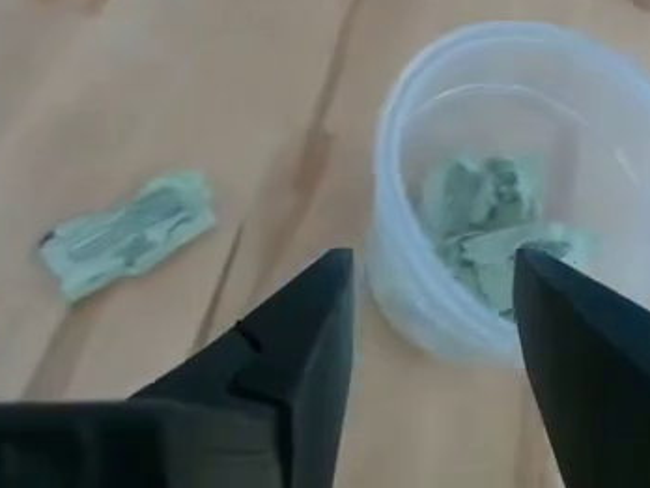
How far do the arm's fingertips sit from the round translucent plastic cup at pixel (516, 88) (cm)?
11 cm in a straight line.
